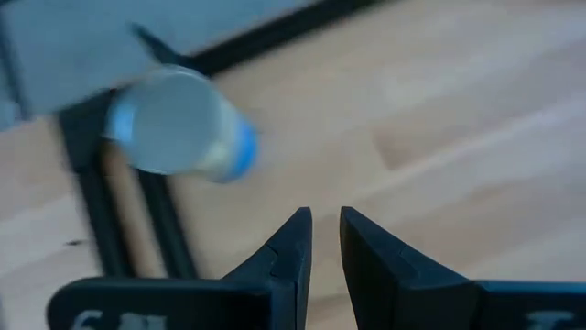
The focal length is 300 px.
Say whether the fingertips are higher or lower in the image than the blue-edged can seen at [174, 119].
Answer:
lower
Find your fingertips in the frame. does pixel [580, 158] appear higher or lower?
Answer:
higher
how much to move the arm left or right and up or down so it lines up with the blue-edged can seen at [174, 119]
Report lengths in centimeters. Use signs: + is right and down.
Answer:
(-8.5, -2.1)
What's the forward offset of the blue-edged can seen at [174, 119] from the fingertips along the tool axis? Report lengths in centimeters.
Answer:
8.5
